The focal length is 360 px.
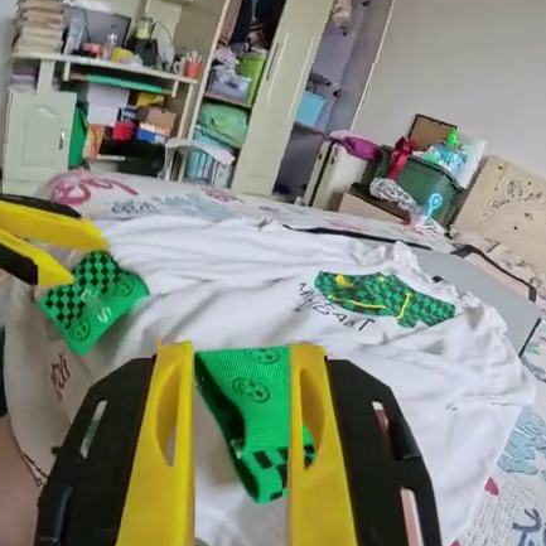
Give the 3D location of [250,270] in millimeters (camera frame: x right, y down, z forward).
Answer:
(-35, -5, 554)

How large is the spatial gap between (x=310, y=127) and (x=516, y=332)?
3568 millimetres

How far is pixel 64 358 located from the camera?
0.465 metres

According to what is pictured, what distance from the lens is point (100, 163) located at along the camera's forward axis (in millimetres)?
3030

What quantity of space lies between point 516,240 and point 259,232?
8.714ft

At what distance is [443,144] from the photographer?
288.6 cm

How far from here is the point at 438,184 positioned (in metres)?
2.711

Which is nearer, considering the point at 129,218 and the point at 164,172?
the point at 129,218

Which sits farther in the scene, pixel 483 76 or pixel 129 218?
pixel 483 76

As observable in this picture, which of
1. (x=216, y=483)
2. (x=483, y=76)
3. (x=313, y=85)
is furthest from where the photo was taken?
(x=313, y=85)

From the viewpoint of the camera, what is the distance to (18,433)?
457 mm

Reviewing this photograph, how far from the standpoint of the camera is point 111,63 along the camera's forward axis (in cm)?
245.7

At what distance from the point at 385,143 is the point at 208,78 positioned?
1.778m

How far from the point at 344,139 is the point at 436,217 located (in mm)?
1099

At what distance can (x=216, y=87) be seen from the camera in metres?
3.155

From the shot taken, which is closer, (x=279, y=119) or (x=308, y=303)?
(x=308, y=303)

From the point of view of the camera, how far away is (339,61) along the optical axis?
3.753 metres

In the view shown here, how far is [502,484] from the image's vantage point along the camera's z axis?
0.316 metres

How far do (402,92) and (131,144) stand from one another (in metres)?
2.639

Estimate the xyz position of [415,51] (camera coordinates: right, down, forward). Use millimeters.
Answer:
(1443, -2298, 3197)

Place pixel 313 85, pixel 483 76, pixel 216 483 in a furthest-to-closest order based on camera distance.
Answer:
pixel 313 85, pixel 483 76, pixel 216 483

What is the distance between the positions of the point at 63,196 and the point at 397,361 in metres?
0.791

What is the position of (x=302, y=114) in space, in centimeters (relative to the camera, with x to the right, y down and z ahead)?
(33.5, -176.4, 383.3)
